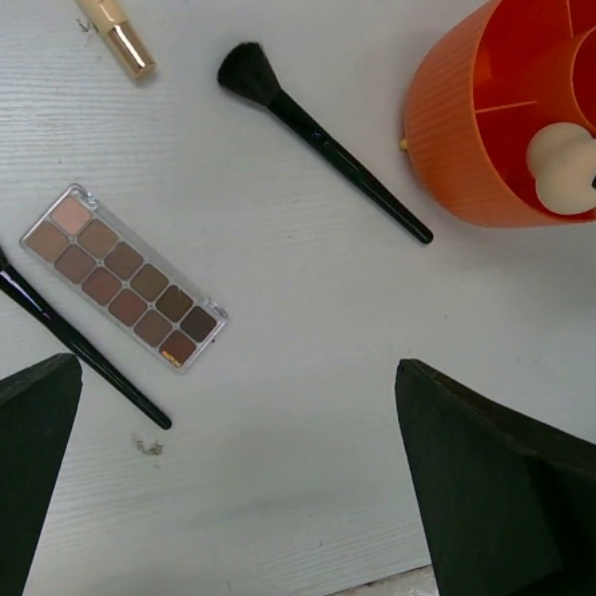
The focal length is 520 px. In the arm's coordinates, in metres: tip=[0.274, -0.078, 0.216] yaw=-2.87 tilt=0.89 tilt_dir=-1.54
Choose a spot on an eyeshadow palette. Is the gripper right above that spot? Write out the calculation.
Eyeshadow palette: at (123, 275)
Going straight down, the gripper lands at: (162, 325)
Error right in the image ≈ -0.024 m
Error up in the image ≈ 0.032 m
Image right, in the arm's axes = (cos(yaw), sin(yaw)) = (cos(-2.87), sin(-2.87)) = (-0.963, -0.268)
Image up, in the arm's axes = (-sin(yaw), cos(yaw)) = (0.268, -0.963)
Move = error right × image right + error up × image up = -0.024 × (-0.963, -0.268) + 0.032 × (0.268, -0.963) = (0.032, -0.024) m
Target = tip + move = (0.274, -0.078) + (0.032, -0.024) = (0.306, -0.102) m
Distance to move = √(0.032² + (-0.024)²) = 0.040 m
Lined up (within 0.02 m)? 0.040 ≥ 0.02, so no
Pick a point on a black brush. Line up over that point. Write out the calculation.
Black brush: at (52, 326)
Going straight down, the gripper lands at: (162, 325)
Error right in the image ≈ -0.066 m
Error up in the image ≈ 0.000 m
Image right, in the arm's axes = (cos(yaw), sin(yaw)) = (cos(-2.87), sin(-2.87)) = (-0.963, -0.268)
Image up, in the arm's axes = (-sin(yaw), cos(yaw)) = (0.268, -0.963)
Move = error right × image right + error up × image up = -0.066 × (-0.963, -0.268) + 0.000 × (0.268, -0.963) = (0.064, 0.018) m
Target = tip + move = (0.274, -0.078) + (0.064, 0.018) = (0.338, -0.060) m
Distance to move = √(0.064² + 0.018²) = 0.066 m
Lined up before moving (within 0.02 m)? 0.066 ≥ 0.02, so no
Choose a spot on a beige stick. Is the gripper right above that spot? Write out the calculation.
Beige stick: at (110, 26)
Going straight down, the gripper lands at: (162, 325)
Error right in the image ≈ -0.033 m
Error up in the image ≈ 0.179 m
Image right, in the arm's axes = (cos(yaw), sin(yaw)) = (cos(-2.87), sin(-2.87)) = (-0.963, -0.268)
Image up, in the arm's axes = (-sin(yaw), cos(yaw)) = (0.268, -0.963)
Move = error right × image right + error up × image up = -0.033 × (-0.963, -0.268) + 0.179 × (0.268, -0.963) = (0.080, -0.164) m
Target = tip + move = (0.274, -0.078) + (0.080, -0.164) = (0.354, -0.242) m
Distance to move = √(0.080² + (-0.164)²) = 0.182 m
Lined up (within 0.02 m)? 0.182 ≥ 0.02, so no
